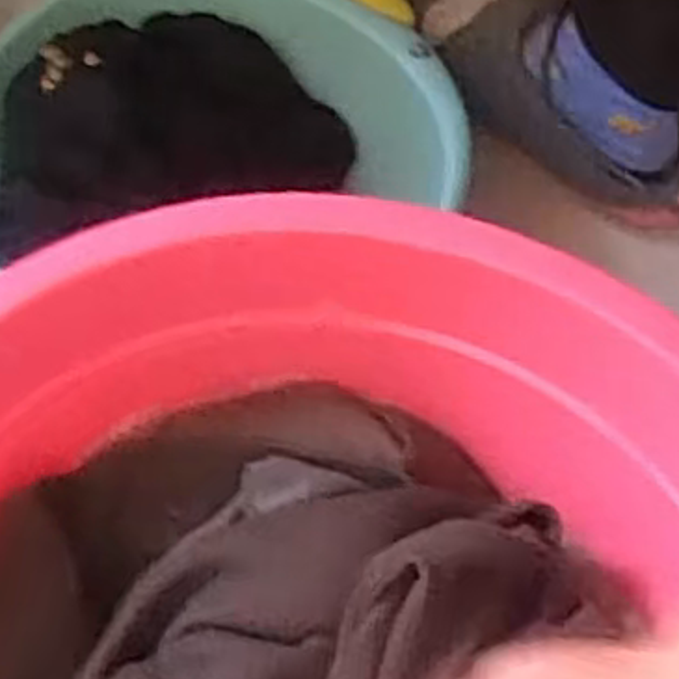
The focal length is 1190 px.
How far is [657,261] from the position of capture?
78.4 centimetres

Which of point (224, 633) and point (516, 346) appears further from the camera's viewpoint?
point (516, 346)

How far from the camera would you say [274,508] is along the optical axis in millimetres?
528

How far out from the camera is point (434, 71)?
69.6 centimetres

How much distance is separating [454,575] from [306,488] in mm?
89

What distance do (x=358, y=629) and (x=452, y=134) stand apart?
323mm

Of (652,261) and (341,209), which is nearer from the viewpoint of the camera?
(341,209)

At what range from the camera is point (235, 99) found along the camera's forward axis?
655 mm

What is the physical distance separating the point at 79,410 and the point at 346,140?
0.258 metres

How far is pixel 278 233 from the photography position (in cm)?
52.1

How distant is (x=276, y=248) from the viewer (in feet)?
1.725

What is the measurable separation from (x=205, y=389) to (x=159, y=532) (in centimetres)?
7.3

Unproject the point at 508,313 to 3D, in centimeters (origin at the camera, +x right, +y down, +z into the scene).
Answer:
(7.3, -1.3, 53.7)

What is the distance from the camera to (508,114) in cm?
75.0

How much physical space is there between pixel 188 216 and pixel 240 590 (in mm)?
156

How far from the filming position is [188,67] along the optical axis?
0.646m

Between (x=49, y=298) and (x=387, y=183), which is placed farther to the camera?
(x=387, y=183)

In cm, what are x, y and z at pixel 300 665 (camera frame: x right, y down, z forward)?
(-1.6, 12.2, 48.2)

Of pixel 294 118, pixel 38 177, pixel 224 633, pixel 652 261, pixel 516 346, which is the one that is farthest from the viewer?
pixel 652 261

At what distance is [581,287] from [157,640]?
225 mm

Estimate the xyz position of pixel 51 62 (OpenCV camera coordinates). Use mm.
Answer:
(-157, -150, 626)

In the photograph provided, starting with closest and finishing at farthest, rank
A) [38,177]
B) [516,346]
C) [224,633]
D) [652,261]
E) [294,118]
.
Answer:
[224,633]
[516,346]
[38,177]
[294,118]
[652,261]

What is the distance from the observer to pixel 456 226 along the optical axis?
52.8cm
